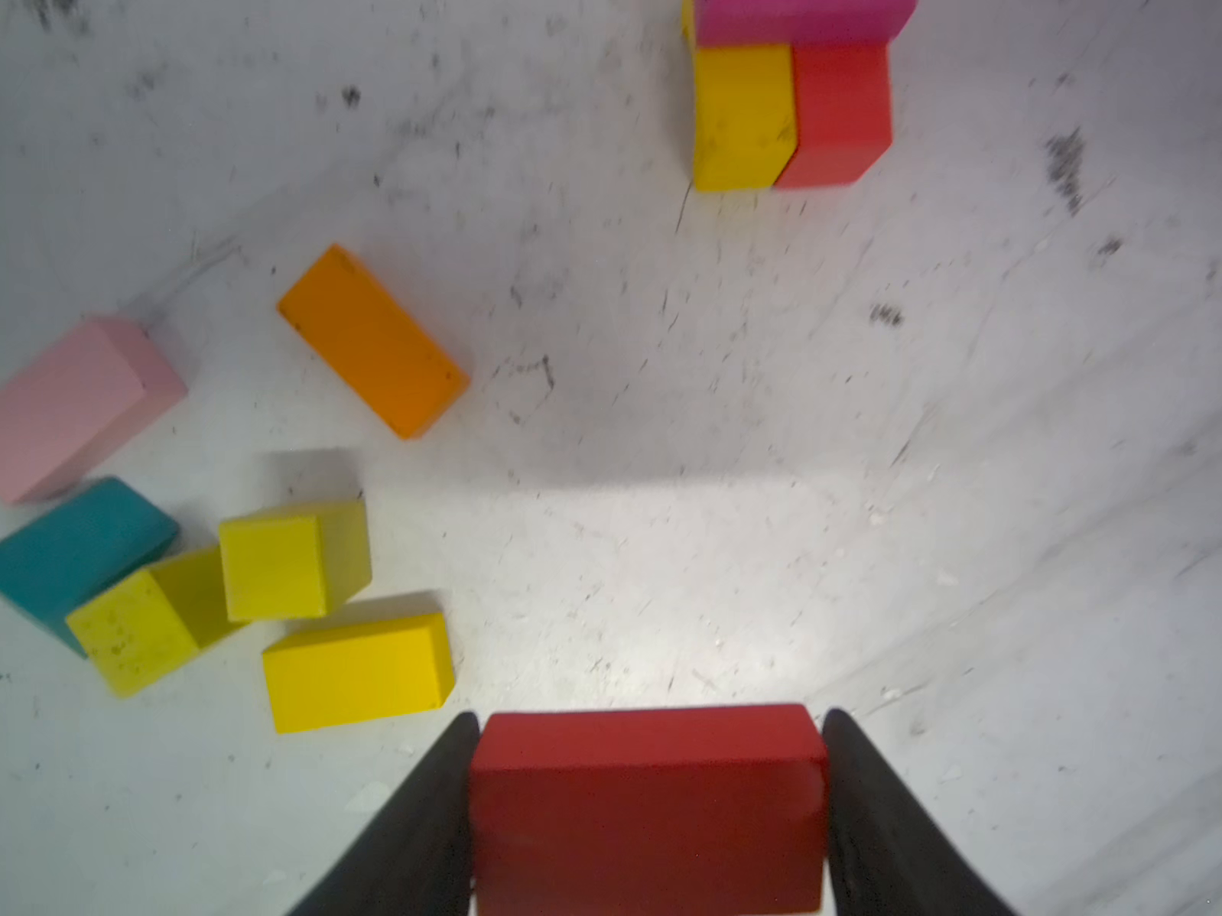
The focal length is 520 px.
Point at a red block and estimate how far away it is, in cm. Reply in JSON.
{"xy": [659, 812], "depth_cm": 8.1}
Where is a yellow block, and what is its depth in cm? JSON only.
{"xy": [363, 672], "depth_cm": 17.7}
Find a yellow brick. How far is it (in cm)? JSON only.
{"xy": [297, 554], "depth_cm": 15.8}
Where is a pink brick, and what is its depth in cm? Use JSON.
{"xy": [98, 385], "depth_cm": 16.6}
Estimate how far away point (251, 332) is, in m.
0.182
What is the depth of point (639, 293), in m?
0.187
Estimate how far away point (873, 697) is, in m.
0.202
